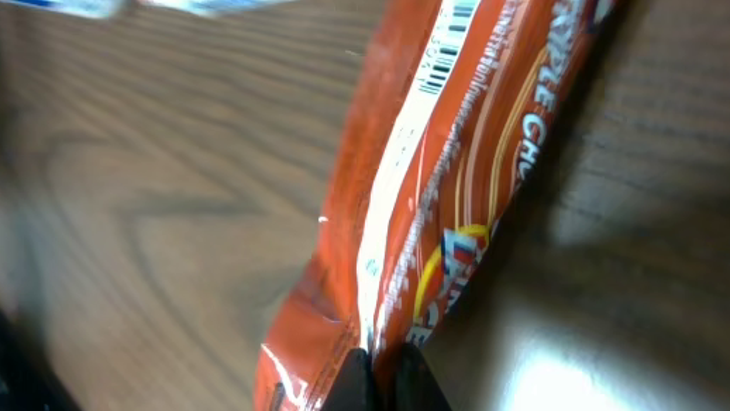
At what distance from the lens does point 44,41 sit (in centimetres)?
26.0

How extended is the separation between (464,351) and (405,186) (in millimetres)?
47

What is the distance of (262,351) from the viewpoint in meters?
0.153

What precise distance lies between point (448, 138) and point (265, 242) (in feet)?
0.287

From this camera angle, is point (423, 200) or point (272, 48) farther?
point (272, 48)

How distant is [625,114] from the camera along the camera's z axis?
84 millimetres

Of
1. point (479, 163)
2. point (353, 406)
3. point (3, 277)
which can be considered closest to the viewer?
point (353, 406)

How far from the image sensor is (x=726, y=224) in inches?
3.01

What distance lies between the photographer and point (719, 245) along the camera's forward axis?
0.077 meters

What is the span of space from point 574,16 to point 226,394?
0.581 ft

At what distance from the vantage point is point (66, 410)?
314mm

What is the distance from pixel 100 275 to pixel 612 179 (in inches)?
9.96

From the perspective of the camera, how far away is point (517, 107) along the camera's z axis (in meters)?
0.087

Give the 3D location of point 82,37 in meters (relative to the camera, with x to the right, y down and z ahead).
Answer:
(-0.139, -0.083, 0.228)

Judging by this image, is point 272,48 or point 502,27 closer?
point 502,27

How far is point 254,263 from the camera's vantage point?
0.529 feet

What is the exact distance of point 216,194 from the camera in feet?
0.563

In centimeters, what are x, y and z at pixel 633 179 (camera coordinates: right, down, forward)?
(5.0, -0.5, 8.4)

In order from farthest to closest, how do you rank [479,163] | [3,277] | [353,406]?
1. [3,277]
2. [479,163]
3. [353,406]

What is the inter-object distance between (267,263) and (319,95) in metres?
0.060

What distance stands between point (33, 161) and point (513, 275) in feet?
1.036

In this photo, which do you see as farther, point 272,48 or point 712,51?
point 272,48

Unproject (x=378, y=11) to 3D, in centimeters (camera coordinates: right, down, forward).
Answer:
(0.3, -4.9, 11.7)
